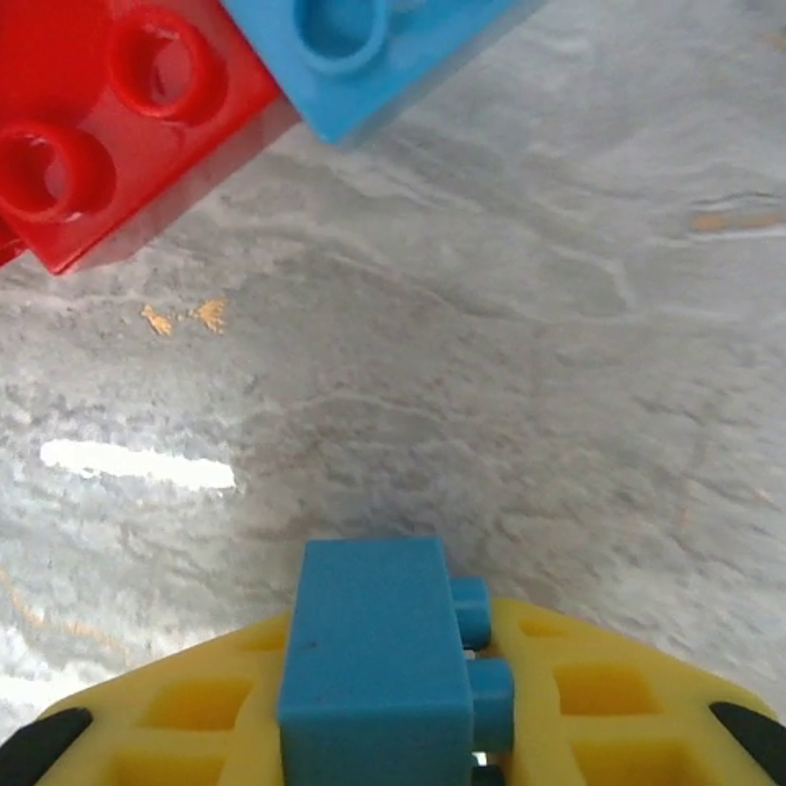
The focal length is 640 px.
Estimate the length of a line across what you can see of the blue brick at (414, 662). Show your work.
Actual size ≈ 2.4 cm
Edge pixels: (285, 662), (503, 662)
Size in the image = 503 - 285 = 218 px
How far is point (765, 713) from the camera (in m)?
0.061
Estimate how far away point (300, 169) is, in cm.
8.2
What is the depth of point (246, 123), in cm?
6.5
